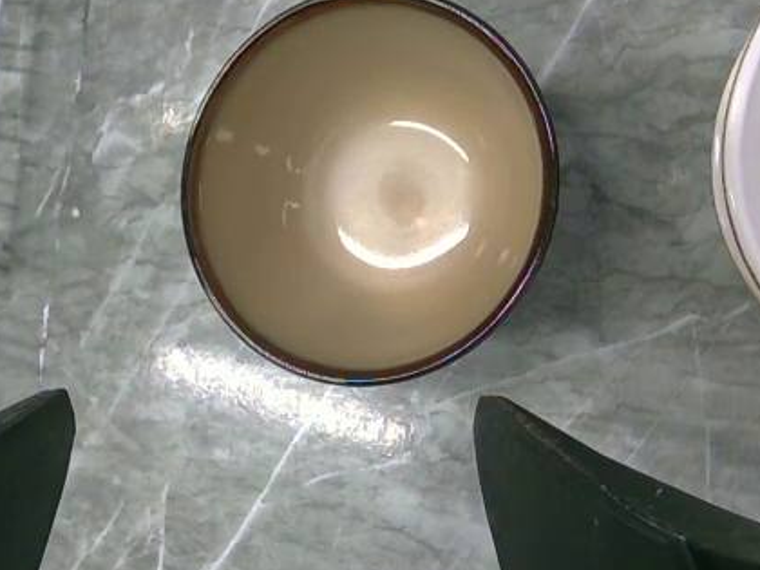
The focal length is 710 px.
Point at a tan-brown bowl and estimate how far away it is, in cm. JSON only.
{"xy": [371, 185], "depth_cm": 25.0}
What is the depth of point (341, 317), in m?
0.235
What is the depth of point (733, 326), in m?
0.219
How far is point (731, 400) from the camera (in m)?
0.221
